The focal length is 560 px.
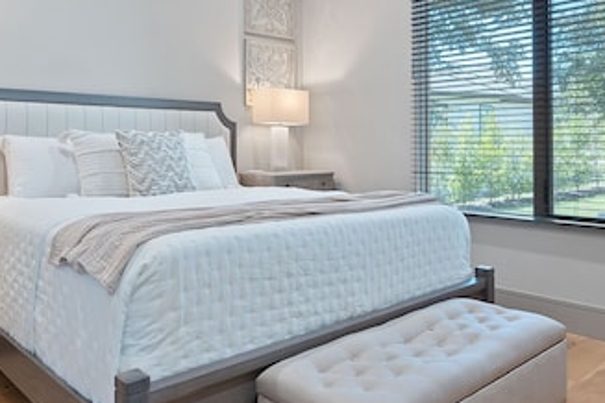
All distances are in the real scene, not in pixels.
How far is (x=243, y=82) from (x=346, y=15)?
101cm

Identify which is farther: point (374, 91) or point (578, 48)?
point (374, 91)

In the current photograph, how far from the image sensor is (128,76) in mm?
3833

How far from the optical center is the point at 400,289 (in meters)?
2.38

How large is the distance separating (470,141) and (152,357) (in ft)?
9.38

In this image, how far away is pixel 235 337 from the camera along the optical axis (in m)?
1.78

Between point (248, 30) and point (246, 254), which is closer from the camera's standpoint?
point (246, 254)

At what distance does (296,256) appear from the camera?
196 cm

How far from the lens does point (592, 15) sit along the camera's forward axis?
124 inches

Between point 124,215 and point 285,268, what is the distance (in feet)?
2.00

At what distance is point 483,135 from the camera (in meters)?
3.77

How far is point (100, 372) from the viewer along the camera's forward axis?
164 cm

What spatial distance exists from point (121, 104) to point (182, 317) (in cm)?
246

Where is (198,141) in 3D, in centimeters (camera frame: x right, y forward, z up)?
(-69, 367, 40)

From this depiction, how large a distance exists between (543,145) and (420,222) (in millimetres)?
1408

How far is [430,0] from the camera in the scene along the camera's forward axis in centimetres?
396

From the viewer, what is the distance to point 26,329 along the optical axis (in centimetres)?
211

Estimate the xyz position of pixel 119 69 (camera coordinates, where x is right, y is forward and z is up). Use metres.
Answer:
(-1.27, 3.78, 0.92)

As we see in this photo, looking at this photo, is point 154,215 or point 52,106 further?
point 52,106

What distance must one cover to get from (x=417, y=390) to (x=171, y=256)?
0.78m

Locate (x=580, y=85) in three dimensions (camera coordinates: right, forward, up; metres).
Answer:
(1.60, 3.25, 0.68)

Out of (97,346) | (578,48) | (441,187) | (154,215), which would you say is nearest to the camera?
(97,346)

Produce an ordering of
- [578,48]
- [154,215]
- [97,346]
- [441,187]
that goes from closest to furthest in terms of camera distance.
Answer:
[97,346]
[154,215]
[578,48]
[441,187]
